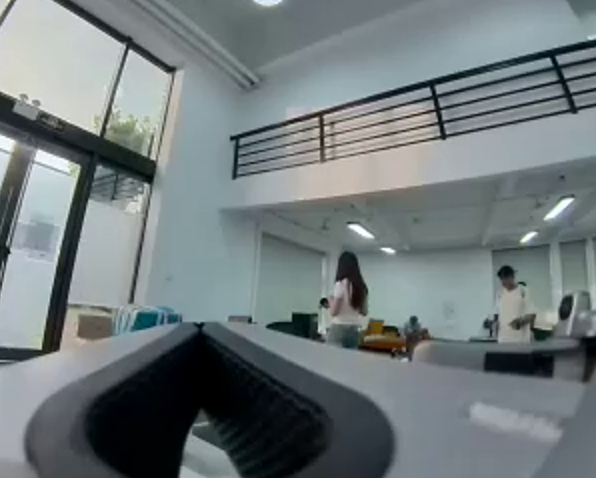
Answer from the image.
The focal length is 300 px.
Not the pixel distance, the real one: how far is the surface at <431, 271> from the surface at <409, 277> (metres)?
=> 0.52 metres
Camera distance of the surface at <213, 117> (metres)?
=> 4.22 metres
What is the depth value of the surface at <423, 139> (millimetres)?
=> 3406 millimetres
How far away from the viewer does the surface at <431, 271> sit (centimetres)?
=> 733 centimetres
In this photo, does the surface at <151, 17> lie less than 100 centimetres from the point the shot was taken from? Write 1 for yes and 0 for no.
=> 0
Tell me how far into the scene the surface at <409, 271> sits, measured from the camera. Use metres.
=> 7.54 metres
